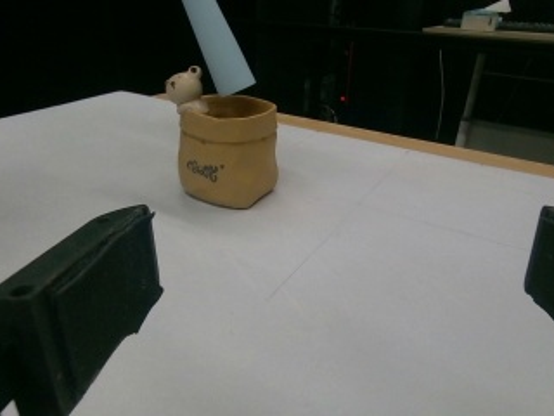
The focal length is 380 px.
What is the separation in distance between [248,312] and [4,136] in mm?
434

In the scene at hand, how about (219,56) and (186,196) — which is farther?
(186,196)

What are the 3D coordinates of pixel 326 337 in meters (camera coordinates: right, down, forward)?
(0.026, 0.067, 0.195)

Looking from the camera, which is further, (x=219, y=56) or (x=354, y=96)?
(x=354, y=96)

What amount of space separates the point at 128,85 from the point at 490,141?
142.4 centimetres

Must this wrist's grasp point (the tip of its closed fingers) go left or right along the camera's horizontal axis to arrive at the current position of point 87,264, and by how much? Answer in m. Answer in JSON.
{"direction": "left", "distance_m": 0.050}

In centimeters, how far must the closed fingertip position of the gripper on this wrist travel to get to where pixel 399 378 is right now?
10.2

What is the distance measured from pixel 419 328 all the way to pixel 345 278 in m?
0.055

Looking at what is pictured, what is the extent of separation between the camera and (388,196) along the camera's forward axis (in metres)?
0.328

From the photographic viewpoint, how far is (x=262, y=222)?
295 mm

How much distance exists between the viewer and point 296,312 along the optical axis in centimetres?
21.1

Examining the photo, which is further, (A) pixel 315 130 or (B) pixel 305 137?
(A) pixel 315 130

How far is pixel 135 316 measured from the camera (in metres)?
0.081

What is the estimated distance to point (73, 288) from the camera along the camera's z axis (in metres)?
0.060

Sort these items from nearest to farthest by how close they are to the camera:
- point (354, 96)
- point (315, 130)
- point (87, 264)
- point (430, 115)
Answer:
point (87, 264) < point (315, 130) < point (430, 115) < point (354, 96)

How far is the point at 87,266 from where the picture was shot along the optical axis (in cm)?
6.4

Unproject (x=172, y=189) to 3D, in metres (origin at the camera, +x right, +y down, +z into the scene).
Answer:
(-0.093, -0.016, 0.349)

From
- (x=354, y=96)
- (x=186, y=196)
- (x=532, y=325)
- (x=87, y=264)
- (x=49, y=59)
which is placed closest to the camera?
(x=87, y=264)

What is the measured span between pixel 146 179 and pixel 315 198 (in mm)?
164

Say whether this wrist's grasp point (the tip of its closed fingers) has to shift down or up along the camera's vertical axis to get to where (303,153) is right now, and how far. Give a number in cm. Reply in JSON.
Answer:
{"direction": "up", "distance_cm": 6.8}

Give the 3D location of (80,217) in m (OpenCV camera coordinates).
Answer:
(-0.154, 0.008, 0.310)

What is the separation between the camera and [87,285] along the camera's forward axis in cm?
6.4

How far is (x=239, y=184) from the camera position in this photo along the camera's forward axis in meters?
0.301

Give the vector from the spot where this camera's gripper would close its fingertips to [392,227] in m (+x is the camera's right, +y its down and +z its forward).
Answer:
(0.070, 0.009, 0.172)

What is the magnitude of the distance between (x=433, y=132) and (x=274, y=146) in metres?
1.534

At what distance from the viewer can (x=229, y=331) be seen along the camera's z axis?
202 millimetres

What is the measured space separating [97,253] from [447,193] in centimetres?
32.1
